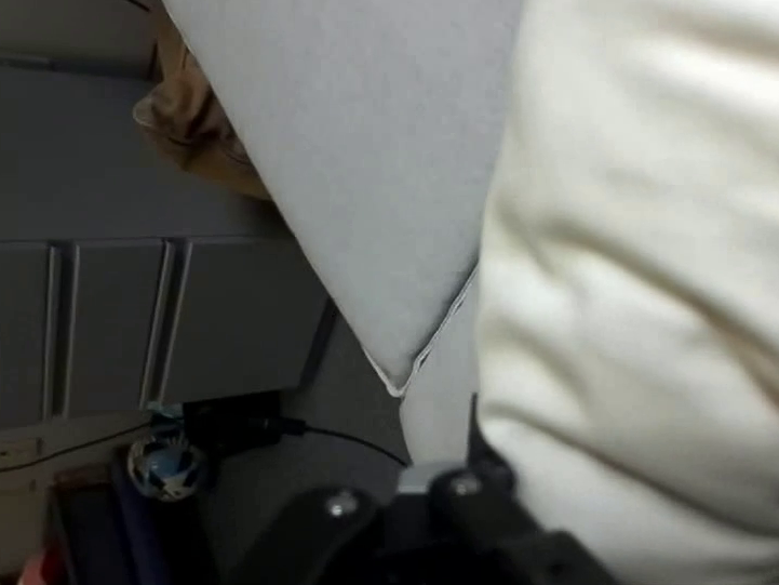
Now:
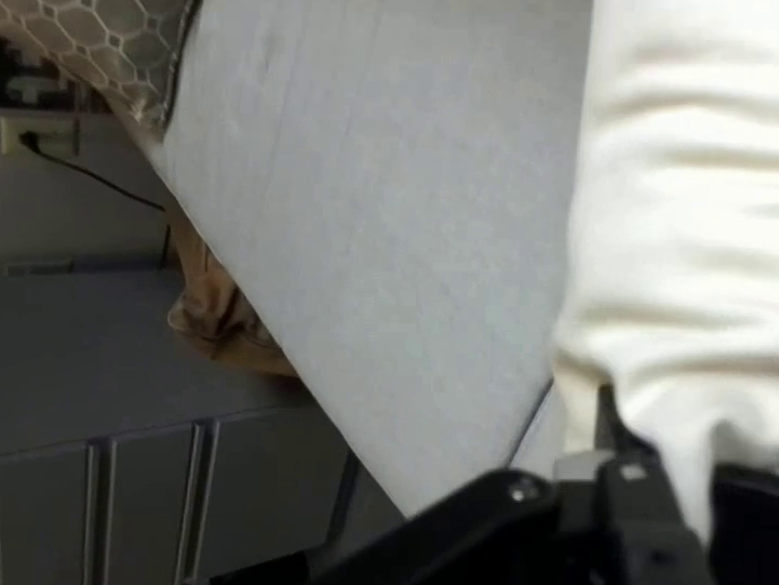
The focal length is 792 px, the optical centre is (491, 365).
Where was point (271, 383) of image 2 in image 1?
[249, 207]
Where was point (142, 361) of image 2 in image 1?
[116, 169]
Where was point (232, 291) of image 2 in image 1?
[206, 93]
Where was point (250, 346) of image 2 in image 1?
[224, 159]
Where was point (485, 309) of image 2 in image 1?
[458, 94]
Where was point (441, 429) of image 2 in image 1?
[397, 236]
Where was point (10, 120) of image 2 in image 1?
out of view
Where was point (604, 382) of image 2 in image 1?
moved
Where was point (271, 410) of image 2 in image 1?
[249, 237]
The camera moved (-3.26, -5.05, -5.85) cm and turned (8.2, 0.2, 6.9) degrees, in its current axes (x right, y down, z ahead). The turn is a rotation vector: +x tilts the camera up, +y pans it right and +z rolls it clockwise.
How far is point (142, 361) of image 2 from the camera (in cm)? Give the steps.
In image 1: (116, 169)
Lens distortion: small
Without the rotation = (116, 169) rotated by (-8.2, -0.2, -6.9) degrees = (107, 331)
Disparity in x = 107 − 142 = -35 px
Pixels from centre = 107 − 491 = -384 px
Depth = (focal length × move right − pixels from centre × move ahead) ÷ disparity = (792 × (-3.26) − (-384) × (-5.85)) ÷ (-35) = (-2581.92 − 2246.4) ÷ (-35) = -4828.32 ÷ (-35) = 138.0 cm
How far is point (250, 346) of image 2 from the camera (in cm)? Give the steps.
In image 1: (224, 159)
Lens distortion: small
Without the rotation = (224, 159) rotated by (-8.2, -0.2, -6.9) degrees = (212, 309)
Disparity in x = 212 − 250 = -38 px
Pixels from centre = 212 − 491 = -279 px
Depth = (focal length × move right − pixels from centre × move ahead) ÷ disparity = (792 × (-3.26) − (-279) × (-5.85)) ÷ (-38) = (-2581.92 − 1632.15) ÷ (-38) = -4214.07 ÷ (-38) = 110.9 cm
